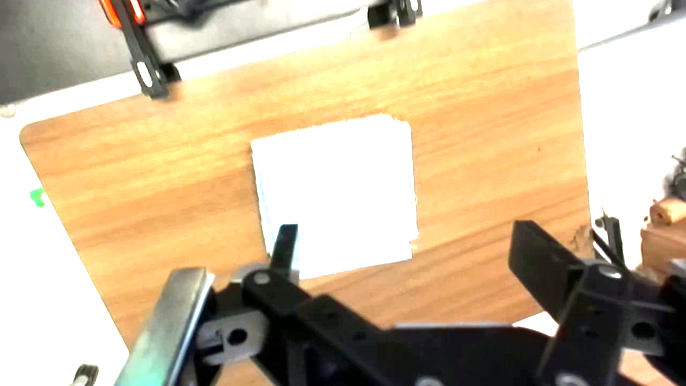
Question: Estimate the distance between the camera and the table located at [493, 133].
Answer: 0.488 m

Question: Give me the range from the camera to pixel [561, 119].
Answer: 0.501 m

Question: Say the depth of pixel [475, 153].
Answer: 0.491 m

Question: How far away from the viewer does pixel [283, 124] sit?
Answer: 0.438 m

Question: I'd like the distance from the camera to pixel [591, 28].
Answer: 1.245 m

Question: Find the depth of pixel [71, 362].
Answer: 1.213 m

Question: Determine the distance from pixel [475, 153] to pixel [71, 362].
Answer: 1.363 m

